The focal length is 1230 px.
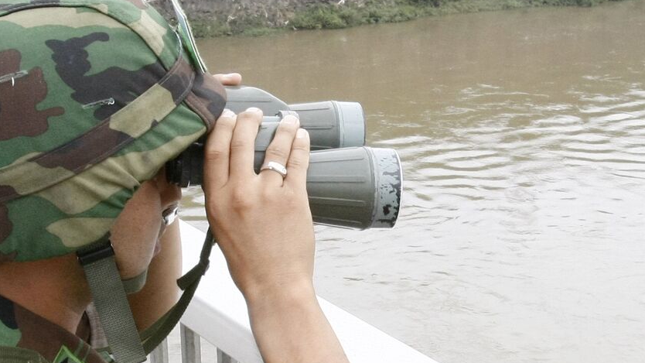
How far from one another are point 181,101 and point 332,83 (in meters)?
24.8

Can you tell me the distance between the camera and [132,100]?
2.97 ft

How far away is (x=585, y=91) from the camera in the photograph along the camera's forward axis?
995 inches

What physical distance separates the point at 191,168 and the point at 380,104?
2269 centimetres

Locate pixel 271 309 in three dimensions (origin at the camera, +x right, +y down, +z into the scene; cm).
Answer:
(-4, 9, 90)

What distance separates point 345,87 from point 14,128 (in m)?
24.4

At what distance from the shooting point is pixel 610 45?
29690 mm

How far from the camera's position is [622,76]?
87.6 feet

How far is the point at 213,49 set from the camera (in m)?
28.3

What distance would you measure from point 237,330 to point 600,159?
1937cm

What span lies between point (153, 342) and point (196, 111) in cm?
21

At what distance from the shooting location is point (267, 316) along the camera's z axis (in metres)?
0.90

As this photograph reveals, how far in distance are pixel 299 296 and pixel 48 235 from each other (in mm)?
192

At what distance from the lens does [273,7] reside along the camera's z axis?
3091cm

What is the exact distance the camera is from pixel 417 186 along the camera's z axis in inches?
703

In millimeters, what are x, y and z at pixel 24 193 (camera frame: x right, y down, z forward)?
(-218, 9, 883)

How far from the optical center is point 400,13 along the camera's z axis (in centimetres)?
3192

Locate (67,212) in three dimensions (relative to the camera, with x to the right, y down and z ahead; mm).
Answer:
(-188, 23, 892)
